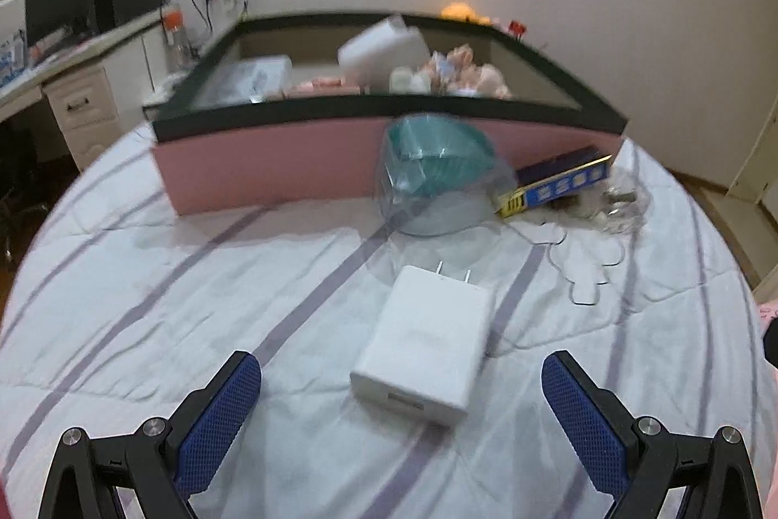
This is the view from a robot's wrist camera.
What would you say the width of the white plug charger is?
about 36 millimetres
